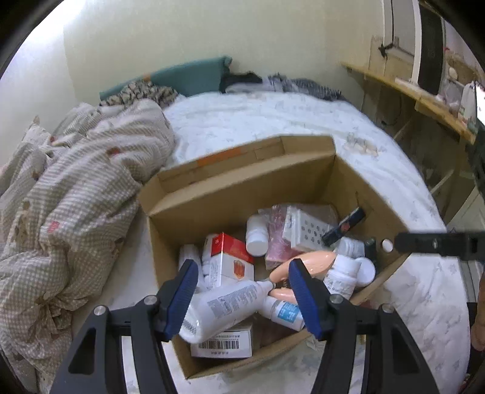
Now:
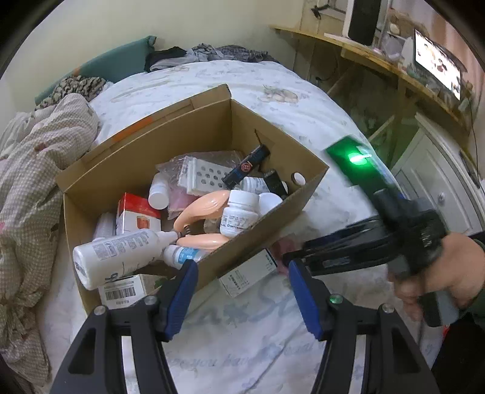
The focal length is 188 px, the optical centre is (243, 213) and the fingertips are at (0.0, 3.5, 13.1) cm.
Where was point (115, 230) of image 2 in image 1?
[202, 268]
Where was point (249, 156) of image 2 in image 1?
[348, 216]
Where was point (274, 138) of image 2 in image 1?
[374, 204]
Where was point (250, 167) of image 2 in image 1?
[348, 228]
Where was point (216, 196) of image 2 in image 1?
[320, 256]
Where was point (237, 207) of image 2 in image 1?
[342, 273]
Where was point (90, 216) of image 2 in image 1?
[172, 245]
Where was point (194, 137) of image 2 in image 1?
[295, 186]
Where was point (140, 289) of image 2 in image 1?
[246, 345]
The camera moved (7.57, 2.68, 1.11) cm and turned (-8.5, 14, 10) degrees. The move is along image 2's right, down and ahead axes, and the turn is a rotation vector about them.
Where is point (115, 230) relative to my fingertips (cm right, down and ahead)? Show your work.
Match in image 1: (202, 268)
Lens distortion: too large to triangulate
Depth ~ 20.7 cm
Right of the camera ~ -17.1 cm
Down from the camera ~ 2.3 cm
From the fingertips = (right, down, depth) - fingertips = (-17.1, 2.3, 20.7) - (0.0, 3.5, 13.1) = (-17.1, -1.2, 7.6) cm
Between the fingers? no
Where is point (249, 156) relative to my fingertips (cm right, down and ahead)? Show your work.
Match in image 1: (348, 216)
Lens distortion: too large to triangulate
Depth ~ 25.1 cm
Right of the camera ~ 0.8 cm
Down from the camera ~ -7.9 cm
From the fingertips = (right, down, depth) - fingertips = (0.8, -7.9, 25.1) - (0.0, 3.5, 13.1) = (0.8, -11.4, 12.0) cm
Between the fingers? no
